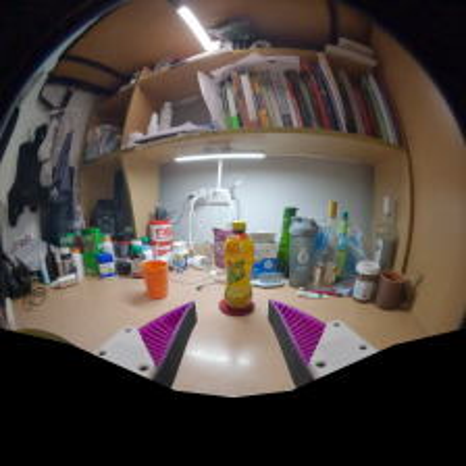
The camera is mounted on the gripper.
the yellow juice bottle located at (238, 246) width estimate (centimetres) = 6
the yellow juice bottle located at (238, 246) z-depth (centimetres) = 38
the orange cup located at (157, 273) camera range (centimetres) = 43
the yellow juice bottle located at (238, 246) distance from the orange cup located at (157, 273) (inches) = 9
